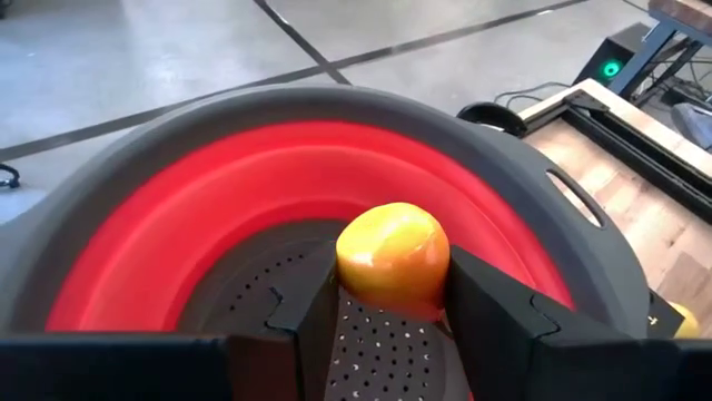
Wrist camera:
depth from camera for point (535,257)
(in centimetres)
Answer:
approx. 13.7 centimetres
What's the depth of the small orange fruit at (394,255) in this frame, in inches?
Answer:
approx. 3.4 inches
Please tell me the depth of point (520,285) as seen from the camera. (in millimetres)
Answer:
approx. 77 millimetres
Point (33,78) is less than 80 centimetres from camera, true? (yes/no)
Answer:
no
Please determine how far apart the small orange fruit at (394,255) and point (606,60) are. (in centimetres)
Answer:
approx. 223.1 centimetres
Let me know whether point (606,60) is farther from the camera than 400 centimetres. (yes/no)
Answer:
no
